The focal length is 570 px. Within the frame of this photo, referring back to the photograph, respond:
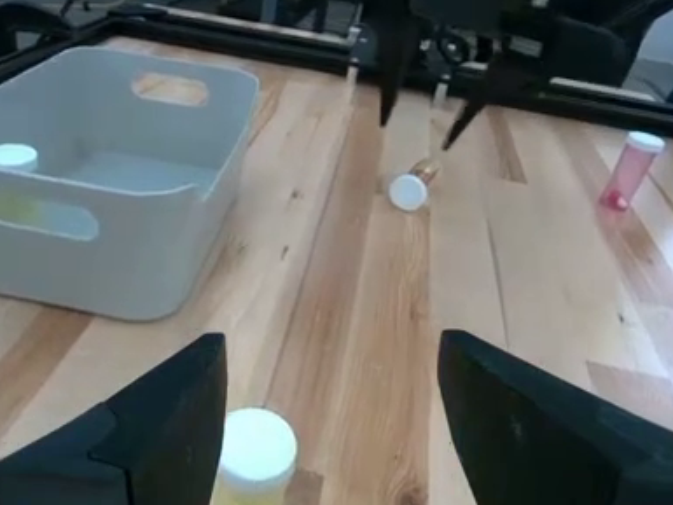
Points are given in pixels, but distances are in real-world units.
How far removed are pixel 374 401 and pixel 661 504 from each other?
0.24 metres

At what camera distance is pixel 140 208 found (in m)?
0.25

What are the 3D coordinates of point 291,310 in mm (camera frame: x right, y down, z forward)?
(-27, 34, 328)

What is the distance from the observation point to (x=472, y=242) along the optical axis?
428mm

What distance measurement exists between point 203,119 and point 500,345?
0.868ft

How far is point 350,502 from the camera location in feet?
0.77

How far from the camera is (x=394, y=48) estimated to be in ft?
1.24

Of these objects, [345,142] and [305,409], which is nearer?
[305,409]

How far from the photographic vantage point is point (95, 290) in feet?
0.92

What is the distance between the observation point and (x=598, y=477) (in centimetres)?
6.3

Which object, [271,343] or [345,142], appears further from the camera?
[345,142]

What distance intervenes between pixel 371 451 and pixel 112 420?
0.682ft

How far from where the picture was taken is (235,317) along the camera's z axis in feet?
1.03

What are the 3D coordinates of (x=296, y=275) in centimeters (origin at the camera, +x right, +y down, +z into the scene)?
(-2.6, 1.4, 35.6)

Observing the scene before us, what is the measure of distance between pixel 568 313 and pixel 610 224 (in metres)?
0.15

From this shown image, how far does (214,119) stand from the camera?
424 mm

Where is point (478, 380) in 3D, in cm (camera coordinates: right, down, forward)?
(2.2, 2.0, 9.0)

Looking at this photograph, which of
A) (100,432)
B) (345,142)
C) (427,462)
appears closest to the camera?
(100,432)

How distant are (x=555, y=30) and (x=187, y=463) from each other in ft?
1.13

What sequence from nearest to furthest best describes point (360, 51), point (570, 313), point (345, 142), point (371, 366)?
point (371, 366) < point (570, 313) < point (345, 142) < point (360, 51)

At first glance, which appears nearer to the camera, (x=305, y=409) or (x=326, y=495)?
(x=326, y=495)

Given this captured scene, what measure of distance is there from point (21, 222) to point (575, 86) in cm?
70.1

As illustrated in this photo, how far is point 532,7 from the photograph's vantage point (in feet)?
1.09
